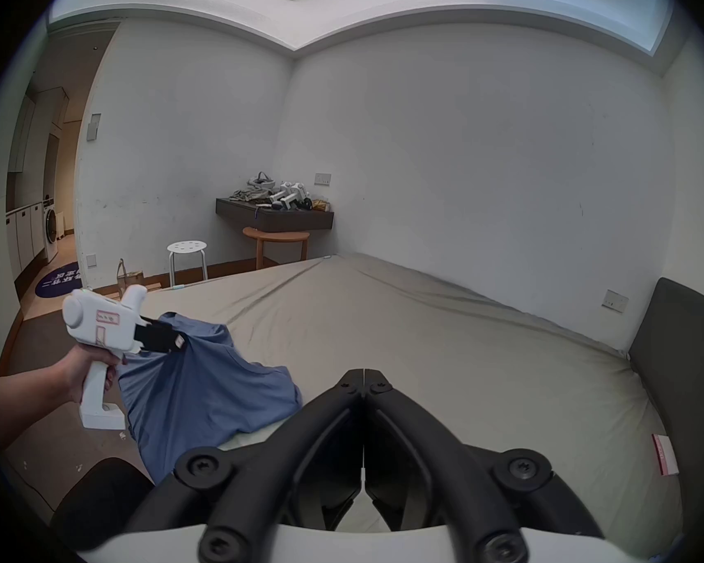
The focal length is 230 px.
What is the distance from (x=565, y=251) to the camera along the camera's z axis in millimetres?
870

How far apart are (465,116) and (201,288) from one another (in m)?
1.626

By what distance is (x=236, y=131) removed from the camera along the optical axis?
1.659 meters

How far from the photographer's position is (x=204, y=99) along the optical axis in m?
1.290

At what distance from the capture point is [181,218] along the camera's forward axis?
1602 millimetres

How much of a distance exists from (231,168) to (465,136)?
1.921 m

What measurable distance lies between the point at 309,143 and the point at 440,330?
1.828 metres

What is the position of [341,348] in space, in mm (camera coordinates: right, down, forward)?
(-32, 192, 652)

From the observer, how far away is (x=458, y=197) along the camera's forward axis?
1.187m

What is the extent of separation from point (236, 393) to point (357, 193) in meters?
1.505

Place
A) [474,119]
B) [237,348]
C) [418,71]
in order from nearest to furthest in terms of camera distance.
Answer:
[237,348]
[474,119]
[418,71]

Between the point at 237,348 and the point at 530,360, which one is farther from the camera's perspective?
the point at 530,360

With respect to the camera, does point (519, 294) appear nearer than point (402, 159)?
Yes

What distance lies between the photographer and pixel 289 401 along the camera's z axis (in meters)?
0.416

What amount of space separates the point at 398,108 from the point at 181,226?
1946mm

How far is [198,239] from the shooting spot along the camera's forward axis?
5.915 ft

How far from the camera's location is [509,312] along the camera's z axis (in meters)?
1.017

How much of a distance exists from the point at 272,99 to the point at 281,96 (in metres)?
0.116

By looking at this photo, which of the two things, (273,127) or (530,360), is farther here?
(273,127)

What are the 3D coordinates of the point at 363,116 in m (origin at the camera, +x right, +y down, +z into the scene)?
(0.071, -1.205, 1.417)

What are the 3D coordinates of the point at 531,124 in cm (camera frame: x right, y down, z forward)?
(96.7, -85.4, 80.9)

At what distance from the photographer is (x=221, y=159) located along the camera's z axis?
5.512 ft

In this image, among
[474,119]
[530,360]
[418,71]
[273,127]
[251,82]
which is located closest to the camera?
[530,360]
